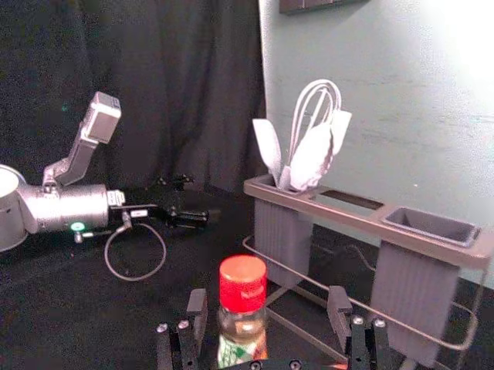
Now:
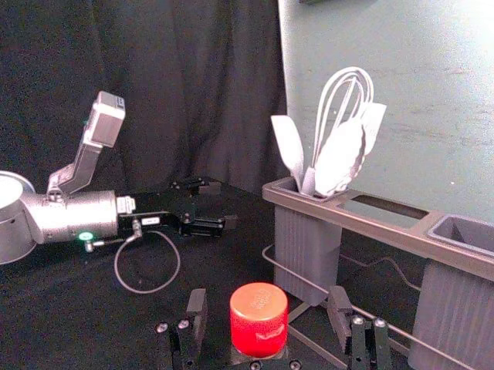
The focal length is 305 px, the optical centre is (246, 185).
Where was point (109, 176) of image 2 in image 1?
[93, 172]
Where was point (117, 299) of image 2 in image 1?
[106, 286]
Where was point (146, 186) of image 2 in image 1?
[129, 183]
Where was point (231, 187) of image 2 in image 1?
[212, 186]
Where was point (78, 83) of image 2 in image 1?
[63, 80]
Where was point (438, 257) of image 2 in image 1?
[391, 239]
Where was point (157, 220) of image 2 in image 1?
[145, 212]
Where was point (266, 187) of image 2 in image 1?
[247, 183]
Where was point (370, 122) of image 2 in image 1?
[338, 127]
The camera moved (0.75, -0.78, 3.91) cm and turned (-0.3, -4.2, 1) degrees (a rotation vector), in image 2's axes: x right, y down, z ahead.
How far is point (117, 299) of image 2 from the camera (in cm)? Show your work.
In image 1: (106, 286)
Lens distortion: small
With the camera's turn undone = (106, 286) rotated by (0.3, 4.2, -1) degrees = (134, 283)
Shift in x = 134 − 117 = 17 px
Pixels from centre = 134 − 246 = -112 px
Depth = (focal length × move right − pixels from centre × move ahead) ÷ shift = (305 × 0.75 − (-112) × 3.91) ÷ 17 = (228.75 − (-437.92)) ÷ 17 = 666.67 ÷ 17 = 39.2 cm
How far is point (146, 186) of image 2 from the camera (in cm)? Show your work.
In image 1: (129, 183)
Lens distortion: small
With the camera's turn undone = (129, 183) rotated by (0.3, 4.2, -1) degrees = (154, 183)
Shift in x = 154 − 146 = 8 px, too small to triangulate
Depth ≈ 85.7 cm
